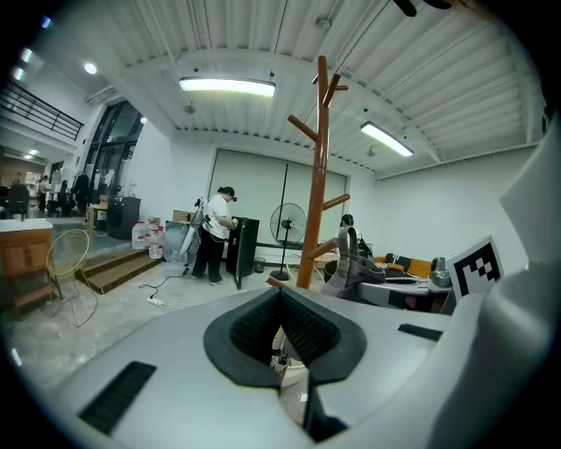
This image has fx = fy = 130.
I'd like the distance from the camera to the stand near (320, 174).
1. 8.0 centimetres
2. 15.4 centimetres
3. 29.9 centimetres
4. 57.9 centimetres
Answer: 3
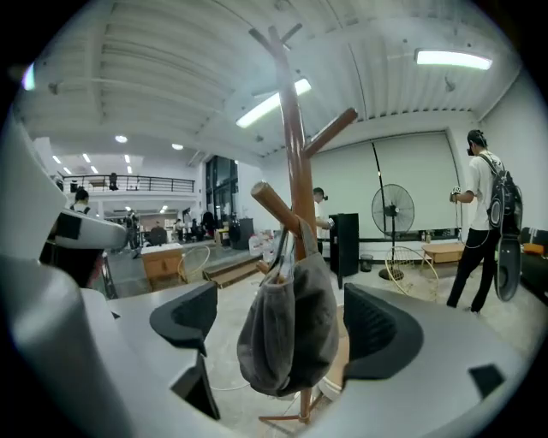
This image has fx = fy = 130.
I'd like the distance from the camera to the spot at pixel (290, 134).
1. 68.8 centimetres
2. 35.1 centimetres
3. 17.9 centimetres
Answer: 3
